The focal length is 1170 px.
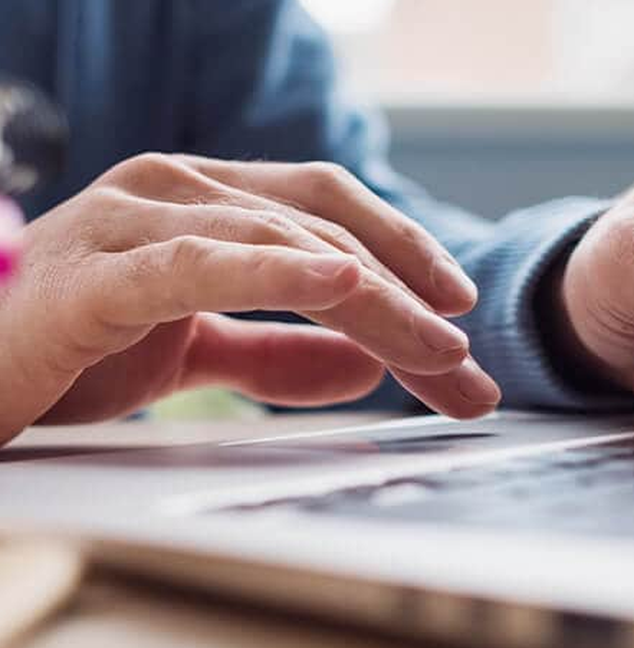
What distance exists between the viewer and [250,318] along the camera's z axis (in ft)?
2.44

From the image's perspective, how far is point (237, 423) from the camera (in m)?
0.56

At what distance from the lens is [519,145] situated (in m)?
1.21

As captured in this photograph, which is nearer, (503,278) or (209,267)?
(209,267)

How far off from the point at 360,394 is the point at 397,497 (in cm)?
30

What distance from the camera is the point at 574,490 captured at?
260mm

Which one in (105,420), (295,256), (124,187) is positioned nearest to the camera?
(295,256)

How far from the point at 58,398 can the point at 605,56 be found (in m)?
1.04

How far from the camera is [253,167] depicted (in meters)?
0.51

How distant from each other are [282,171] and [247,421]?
0.42ft

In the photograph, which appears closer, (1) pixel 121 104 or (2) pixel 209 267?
(2) pixel 209 267

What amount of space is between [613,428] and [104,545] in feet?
0.89

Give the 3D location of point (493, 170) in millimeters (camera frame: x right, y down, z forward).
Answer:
(185, -161, 1216)

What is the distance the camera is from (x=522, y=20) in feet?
4.45

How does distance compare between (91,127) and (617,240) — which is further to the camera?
(91,127)

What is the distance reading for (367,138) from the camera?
2.90 ft

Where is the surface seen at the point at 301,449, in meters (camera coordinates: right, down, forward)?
(0.00, 0.04, 0.38)

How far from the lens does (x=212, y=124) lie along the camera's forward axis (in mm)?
891

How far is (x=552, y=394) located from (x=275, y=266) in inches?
8.8

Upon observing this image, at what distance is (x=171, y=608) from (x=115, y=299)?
18 cm

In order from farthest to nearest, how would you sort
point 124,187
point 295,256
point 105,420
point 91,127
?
point 91,127 → point 105,420 → point 124,187 → point 295,256

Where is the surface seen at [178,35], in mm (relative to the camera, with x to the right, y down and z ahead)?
(-105, -220, 886)

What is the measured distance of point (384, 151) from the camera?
122cm
